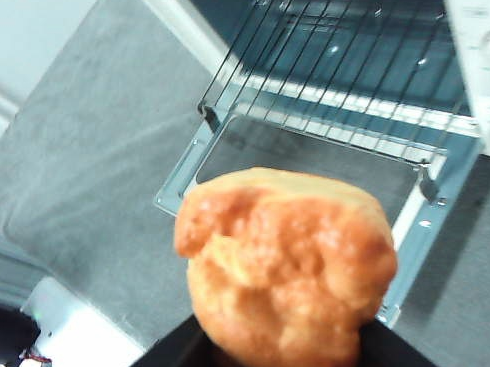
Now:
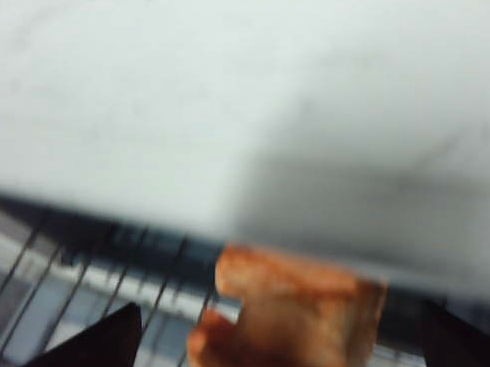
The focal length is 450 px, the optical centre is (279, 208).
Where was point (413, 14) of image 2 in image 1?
out of view
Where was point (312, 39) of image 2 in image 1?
out of view
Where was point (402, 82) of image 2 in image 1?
out of view
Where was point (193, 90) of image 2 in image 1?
out of view
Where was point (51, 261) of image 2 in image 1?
[237, 69]
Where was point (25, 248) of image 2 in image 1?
[227, 58]
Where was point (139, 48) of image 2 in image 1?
out of view
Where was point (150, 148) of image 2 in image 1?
out of view
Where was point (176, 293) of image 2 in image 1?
[298, 85]
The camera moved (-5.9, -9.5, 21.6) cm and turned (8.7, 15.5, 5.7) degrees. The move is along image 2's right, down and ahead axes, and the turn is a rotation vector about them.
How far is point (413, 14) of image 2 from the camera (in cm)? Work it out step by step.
Match in image 1: out of view, so can't triangulate
Depth ≈ 6.6 cm
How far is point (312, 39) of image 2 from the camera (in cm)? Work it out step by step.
Match in image 1: out of view, so can't triangulate
Depth ≈ 6.9 cm
